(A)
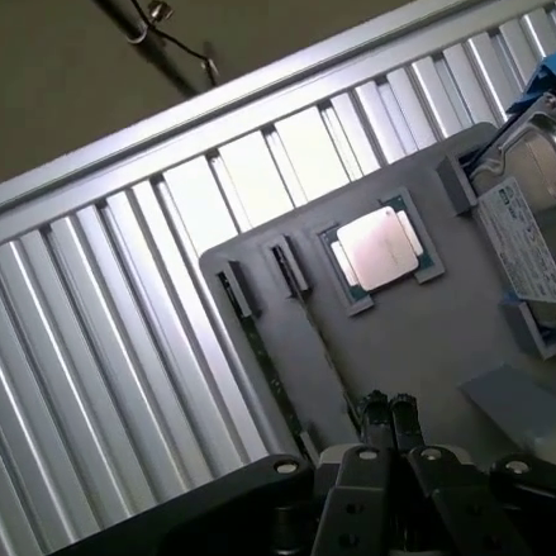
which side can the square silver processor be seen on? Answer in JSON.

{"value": "right"}

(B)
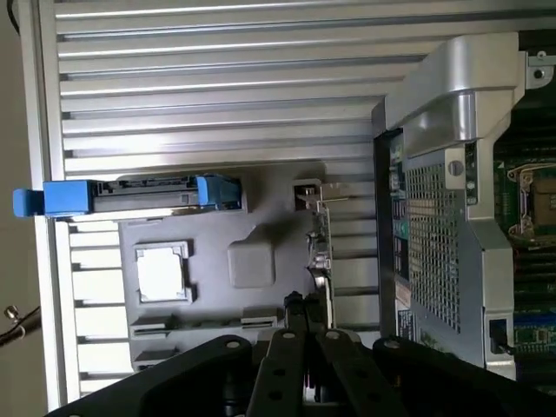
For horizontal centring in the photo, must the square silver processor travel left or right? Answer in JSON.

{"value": "right"}

